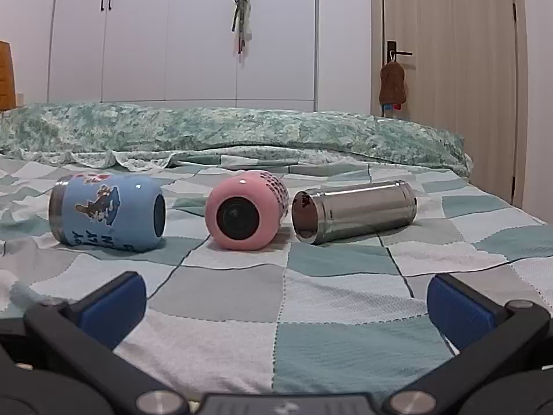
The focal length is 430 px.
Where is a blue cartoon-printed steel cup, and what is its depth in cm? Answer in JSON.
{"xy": [101, 209], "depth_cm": 39.7}
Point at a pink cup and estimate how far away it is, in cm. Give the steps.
Position in the image: (246, 206)
Endpoints: (205, 210), (286, 210)
Apparent size = 286 - 205 = 81 px
Actual size: about 8.5 cm
Distance from the camera = focal length * actual size / apparent size = 430 * 8.5 / 81 = 45.1 cm
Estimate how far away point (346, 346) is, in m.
0.230
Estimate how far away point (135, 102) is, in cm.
235.8
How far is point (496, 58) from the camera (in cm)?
215.5
